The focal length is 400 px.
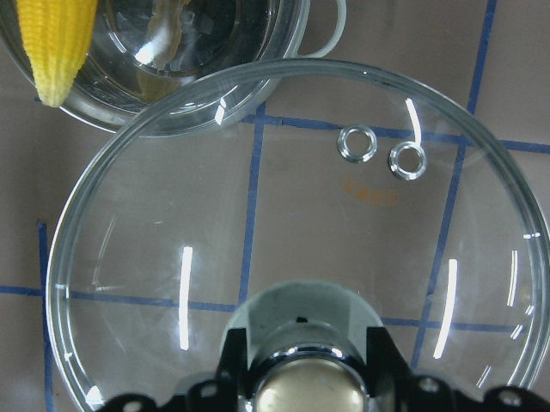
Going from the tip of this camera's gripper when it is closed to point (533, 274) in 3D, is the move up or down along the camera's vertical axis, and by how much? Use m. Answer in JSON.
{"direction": "up", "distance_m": 0.023}

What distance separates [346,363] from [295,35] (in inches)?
10.56

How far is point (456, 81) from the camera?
1.466 feet

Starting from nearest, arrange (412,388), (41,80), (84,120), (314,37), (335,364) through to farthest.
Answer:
(412,388), (335,364), (41,80), (84,120), (314,37)

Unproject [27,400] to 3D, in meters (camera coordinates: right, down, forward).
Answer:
(-0.342, 0.266, 0.546)

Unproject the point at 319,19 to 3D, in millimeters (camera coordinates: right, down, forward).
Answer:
(46, -200, 424)

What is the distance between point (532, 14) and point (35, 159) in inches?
22.74

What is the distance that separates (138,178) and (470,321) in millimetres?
414

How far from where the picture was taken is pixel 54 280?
0.199m

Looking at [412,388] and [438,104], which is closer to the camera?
[412,388]

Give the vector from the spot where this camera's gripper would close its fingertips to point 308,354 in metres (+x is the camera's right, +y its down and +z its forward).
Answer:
(-0.001, -0.009, -0.028)

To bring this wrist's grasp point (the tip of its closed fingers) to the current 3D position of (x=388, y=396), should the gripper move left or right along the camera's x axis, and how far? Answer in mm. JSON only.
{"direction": "right", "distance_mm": 23}

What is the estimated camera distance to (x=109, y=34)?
393 mm

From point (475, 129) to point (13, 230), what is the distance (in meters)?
0.510

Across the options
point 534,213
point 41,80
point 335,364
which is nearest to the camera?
point 335,364

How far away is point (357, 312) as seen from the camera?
0.161m

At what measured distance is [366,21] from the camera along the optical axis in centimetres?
42.7

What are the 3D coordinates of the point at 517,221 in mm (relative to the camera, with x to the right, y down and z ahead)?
(126, 7, 208)

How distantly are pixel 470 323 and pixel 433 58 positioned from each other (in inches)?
12.33

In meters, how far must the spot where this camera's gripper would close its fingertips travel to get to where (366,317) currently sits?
0.028

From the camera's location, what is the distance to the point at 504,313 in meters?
0.466

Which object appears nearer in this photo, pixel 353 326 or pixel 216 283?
pixel 353 326

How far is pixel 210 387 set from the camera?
4.39 inches

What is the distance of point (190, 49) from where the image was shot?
1.320 feet

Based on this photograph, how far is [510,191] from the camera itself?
208 mm

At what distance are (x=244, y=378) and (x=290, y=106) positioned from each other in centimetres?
36.0
